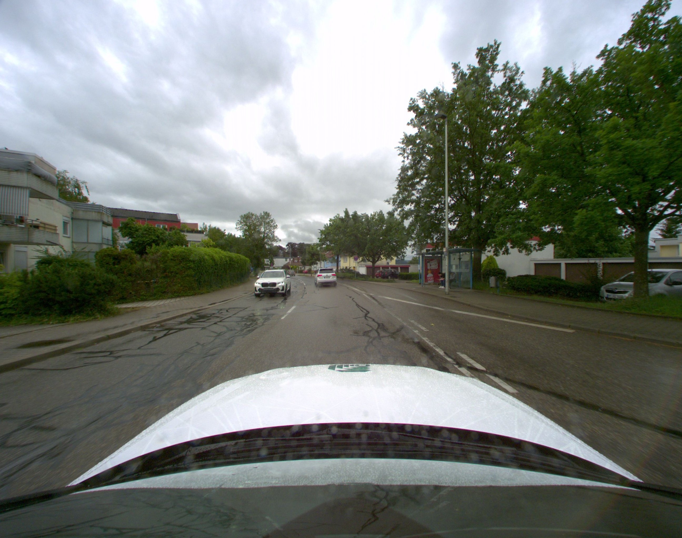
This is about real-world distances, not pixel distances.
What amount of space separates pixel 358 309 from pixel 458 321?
11.7 ft

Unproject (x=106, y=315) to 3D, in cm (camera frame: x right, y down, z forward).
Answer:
(-807, 160, 861)

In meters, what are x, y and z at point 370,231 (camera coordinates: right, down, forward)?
(3.14, -4.50, 31.98)

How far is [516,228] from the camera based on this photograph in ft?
32.5

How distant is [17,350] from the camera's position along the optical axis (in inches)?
204

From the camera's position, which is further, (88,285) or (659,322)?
(88,285)

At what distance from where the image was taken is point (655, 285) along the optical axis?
9.30 m

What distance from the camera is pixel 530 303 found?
9266 mm

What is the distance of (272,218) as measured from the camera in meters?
49.0

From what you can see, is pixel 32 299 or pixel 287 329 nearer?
pixel 287 329

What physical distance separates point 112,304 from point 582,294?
20.7 m

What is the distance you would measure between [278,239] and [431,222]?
1486 inches

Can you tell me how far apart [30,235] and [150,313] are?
32.6 feet

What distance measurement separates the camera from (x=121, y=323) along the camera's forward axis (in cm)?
776

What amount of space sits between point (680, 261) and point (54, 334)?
35897 millimetres

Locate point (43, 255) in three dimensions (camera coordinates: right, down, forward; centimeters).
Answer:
(-1958, -76, 1652)

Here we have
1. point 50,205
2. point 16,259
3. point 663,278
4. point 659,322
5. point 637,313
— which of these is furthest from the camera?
point 50,205

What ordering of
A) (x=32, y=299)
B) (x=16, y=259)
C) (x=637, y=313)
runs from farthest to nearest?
(x=16, y=259) → (x=32, y=299) → (x=637, y=313)

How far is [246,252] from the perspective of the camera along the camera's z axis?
4608cm

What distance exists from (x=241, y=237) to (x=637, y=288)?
59.3m

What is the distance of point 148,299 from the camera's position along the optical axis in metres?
13.6

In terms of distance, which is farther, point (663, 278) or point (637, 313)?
point (663, 278)

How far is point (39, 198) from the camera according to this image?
1470 cm
